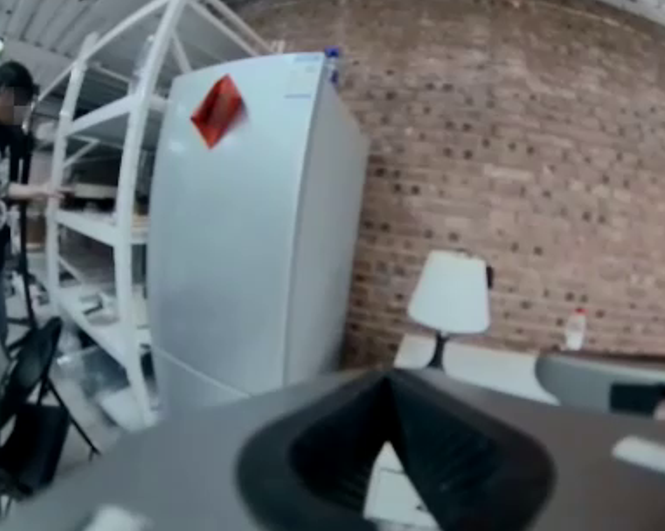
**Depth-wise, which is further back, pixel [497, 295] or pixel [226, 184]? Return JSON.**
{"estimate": "pixel [497, 295]"}

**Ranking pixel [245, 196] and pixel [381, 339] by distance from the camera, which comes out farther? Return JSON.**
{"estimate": "pixel [381, 339]"}

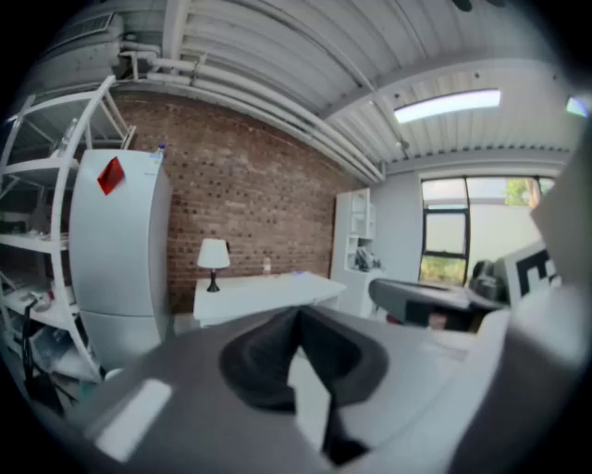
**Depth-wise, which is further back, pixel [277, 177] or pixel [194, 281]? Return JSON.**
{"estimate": "pixel [277, 177]"}

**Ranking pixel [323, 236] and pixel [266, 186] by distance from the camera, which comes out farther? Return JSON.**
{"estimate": "pixel [323, 236]"}

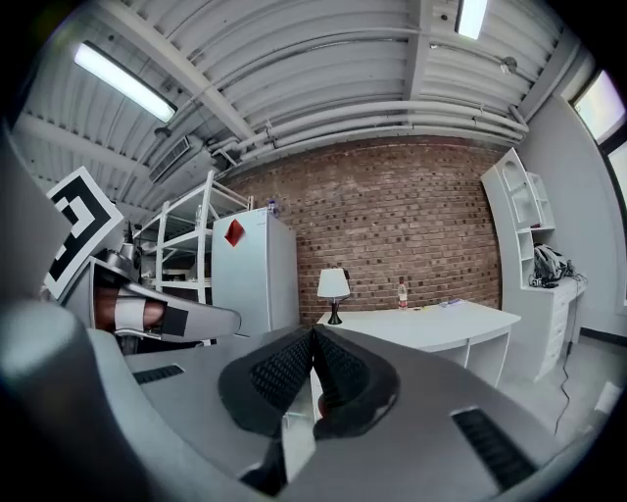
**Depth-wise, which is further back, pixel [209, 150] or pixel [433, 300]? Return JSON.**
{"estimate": "pixel [209, 150]"}

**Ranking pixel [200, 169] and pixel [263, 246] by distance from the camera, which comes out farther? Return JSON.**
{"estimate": "pixel [200, 169]"}

